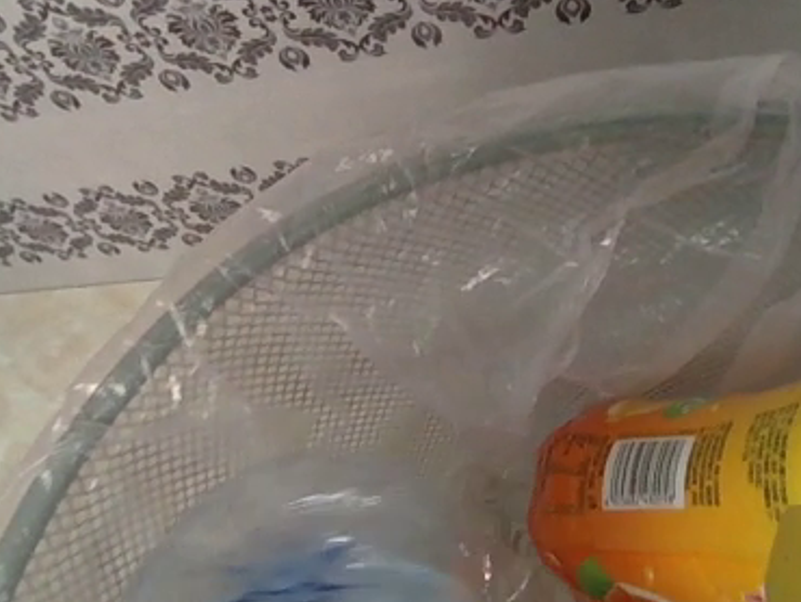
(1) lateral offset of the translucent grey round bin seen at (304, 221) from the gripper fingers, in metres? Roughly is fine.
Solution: 0.01 meters left.
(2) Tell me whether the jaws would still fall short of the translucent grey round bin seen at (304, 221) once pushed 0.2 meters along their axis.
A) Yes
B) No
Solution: B) No
